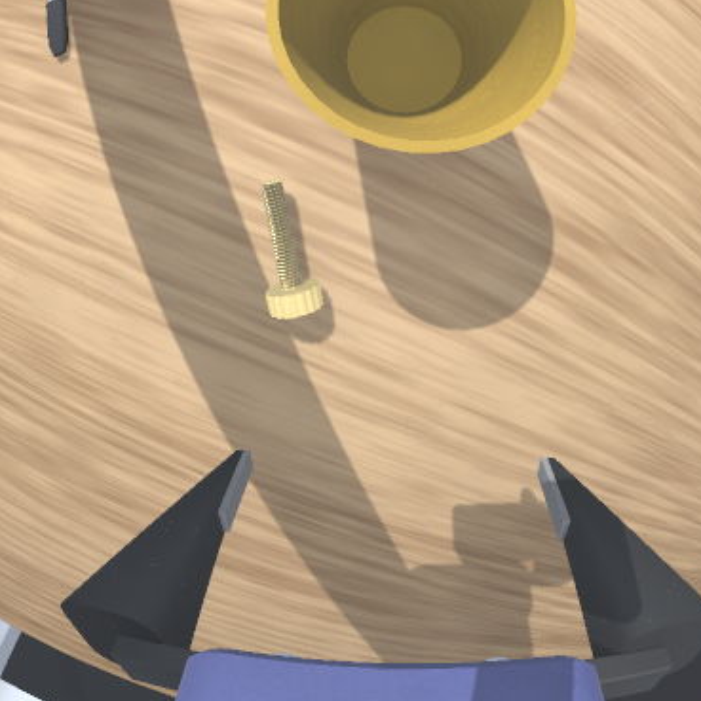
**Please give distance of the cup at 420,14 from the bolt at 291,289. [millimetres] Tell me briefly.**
Just about 127 mm.

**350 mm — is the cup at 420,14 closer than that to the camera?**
yes

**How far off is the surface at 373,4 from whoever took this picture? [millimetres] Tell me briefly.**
Around 149 mm.

